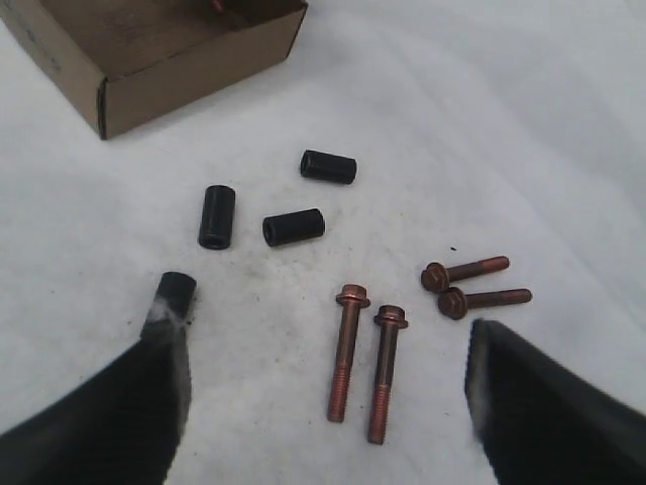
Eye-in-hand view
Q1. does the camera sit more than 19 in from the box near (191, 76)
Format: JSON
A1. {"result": false}

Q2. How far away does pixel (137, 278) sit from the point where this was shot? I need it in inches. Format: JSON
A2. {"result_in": 10.2}

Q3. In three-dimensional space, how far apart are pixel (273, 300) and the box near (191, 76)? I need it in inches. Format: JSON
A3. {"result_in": 5.5}

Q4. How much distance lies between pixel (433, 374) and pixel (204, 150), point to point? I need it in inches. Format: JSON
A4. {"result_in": 7.6}

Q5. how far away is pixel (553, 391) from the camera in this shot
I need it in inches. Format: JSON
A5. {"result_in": 3.3}

